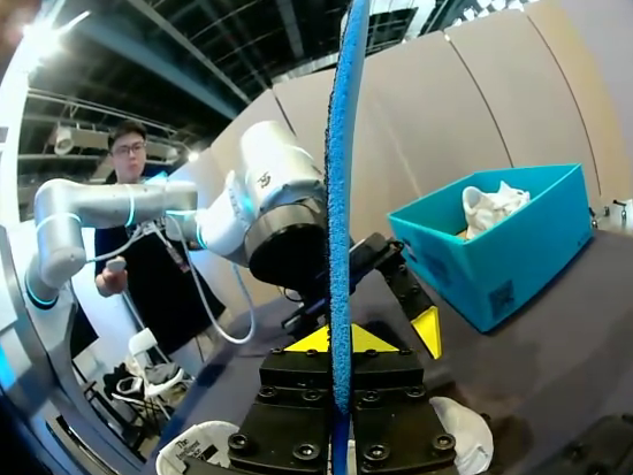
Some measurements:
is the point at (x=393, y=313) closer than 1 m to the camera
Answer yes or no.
Yes
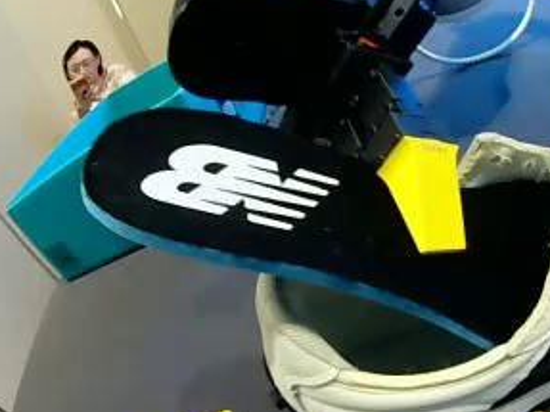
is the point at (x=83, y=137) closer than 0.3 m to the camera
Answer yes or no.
No
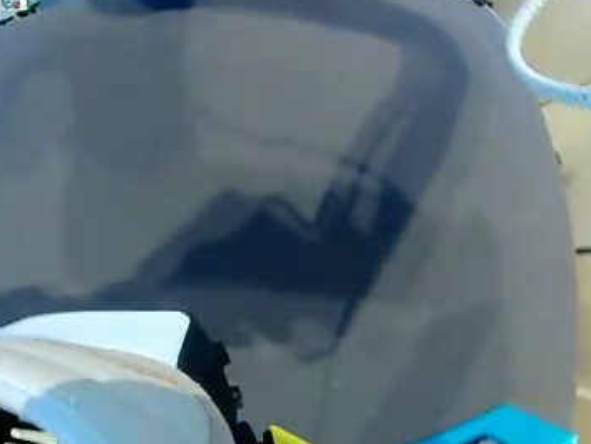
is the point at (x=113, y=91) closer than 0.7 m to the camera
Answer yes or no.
Yes
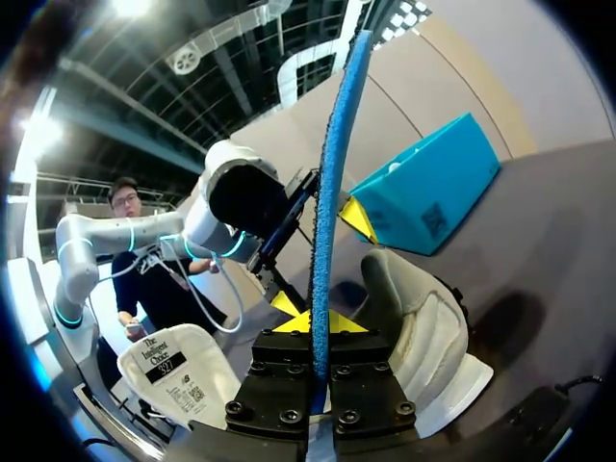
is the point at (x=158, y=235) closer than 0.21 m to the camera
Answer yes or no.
No
